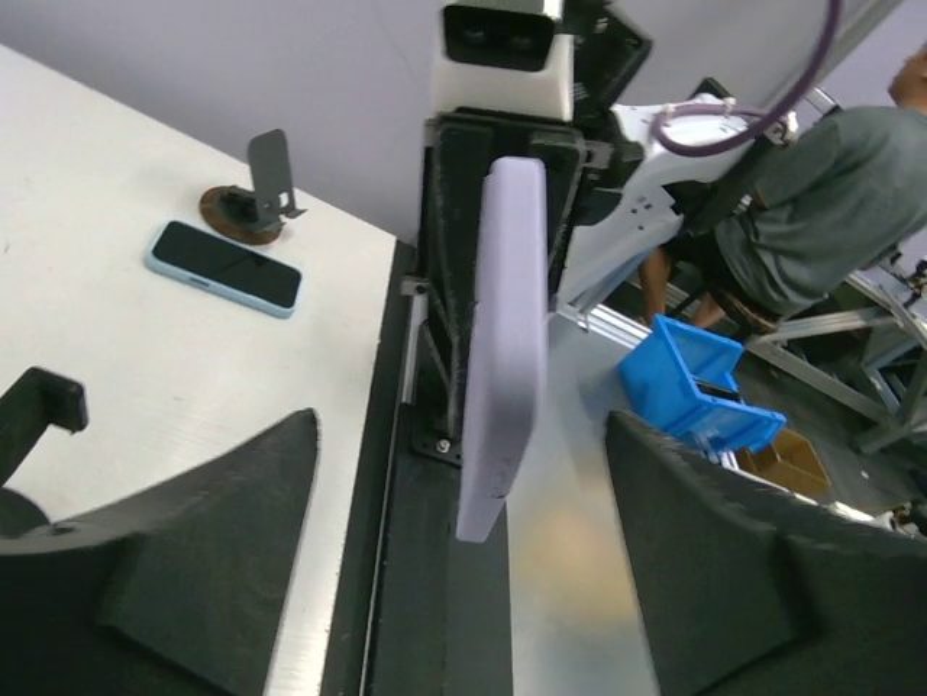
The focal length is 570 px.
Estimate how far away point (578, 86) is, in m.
0.293
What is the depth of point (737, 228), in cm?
197.5
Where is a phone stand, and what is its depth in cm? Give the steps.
Location: (246, 216)
Opposite edges: (220, 233), (289, 164)
Apparent size = √((289 − 220)² + (233 − 164)²) = 98 px
True size ≈ 10.6 cm
Depth = focal length × true size ÷ apparent size = 570 × 10.6 ÷ 98 = 61.7 cm
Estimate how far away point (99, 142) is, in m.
0.613
